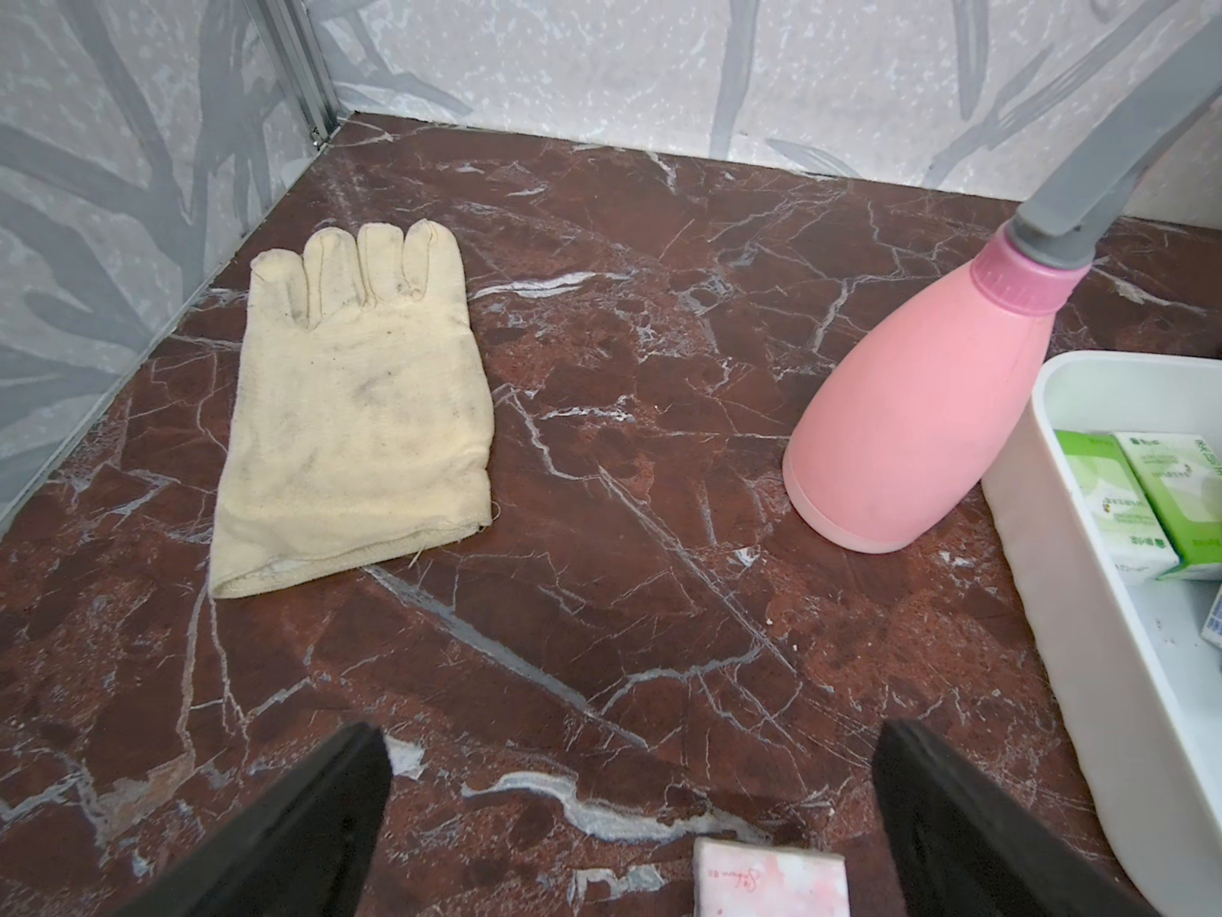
To get to the spot where the glove at pixel (x=354, y=479) is, the box at pixel (x=1200, y=504) should go, by the camera's axes, 43.5 centimetres to the left, 1.2 centimetres up and 1.1 centimetres forward.
Horizontal move in the image needed to bring the pink spray bottle at pixel (x=915, y=412) to the glove at pixel (x=354, y=479): left.
